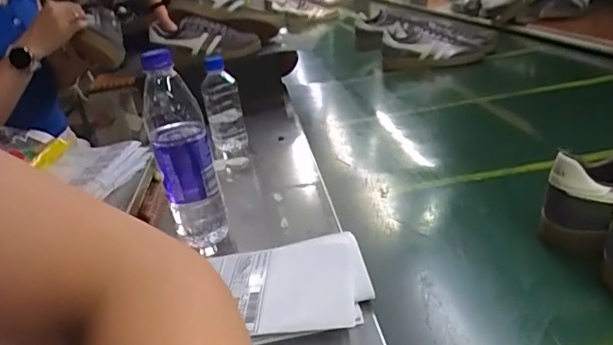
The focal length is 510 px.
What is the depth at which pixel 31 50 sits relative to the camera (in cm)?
89.3

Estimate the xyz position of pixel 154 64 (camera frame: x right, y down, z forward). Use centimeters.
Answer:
(-16.0, -11.3, 53.2)

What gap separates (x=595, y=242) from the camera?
1.679ft

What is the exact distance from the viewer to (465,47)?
129.5cm

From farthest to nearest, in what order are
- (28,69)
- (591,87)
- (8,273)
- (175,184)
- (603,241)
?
(591,87), (28,69), (175,184), (603,241), (8,273)

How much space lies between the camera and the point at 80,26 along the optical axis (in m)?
0.92

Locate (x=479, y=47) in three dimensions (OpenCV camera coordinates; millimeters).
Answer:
(445, -321, 1303)

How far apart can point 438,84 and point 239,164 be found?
64.6 centimetres

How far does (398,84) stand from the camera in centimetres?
129.3

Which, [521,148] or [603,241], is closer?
[603,241]

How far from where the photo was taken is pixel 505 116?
1033 mm

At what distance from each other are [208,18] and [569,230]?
3.369 feet

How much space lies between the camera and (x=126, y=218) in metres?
0.24

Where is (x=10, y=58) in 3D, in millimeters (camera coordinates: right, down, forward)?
(-525, -202, 896)

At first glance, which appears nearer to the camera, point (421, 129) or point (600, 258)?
point (600, 258)

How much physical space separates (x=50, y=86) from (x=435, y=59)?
924mm

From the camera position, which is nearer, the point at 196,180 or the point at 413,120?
the point at 196,180

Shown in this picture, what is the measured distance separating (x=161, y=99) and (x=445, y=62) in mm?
915

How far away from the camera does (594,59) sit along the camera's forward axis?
48.33 inches

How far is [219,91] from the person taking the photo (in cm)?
88.0

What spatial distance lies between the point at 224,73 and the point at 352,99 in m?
0.40

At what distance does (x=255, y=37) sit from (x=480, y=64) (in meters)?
0.62

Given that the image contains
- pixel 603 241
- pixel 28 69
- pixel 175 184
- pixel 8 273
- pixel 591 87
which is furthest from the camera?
pixel 591 87
